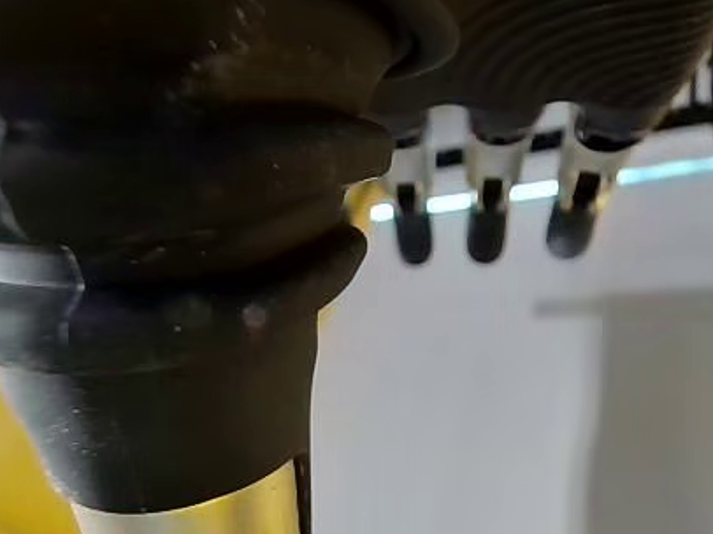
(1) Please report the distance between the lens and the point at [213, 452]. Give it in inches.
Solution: About 3.1 inches
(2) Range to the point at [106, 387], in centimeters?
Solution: About 6.9 centimeters
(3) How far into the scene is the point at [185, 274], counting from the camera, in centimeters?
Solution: About 6.3 centimeters
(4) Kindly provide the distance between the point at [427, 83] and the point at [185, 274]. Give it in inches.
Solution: About 2.6 inches
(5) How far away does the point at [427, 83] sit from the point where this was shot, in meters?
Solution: About 0.106 meters
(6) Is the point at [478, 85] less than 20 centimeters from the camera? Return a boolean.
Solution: True
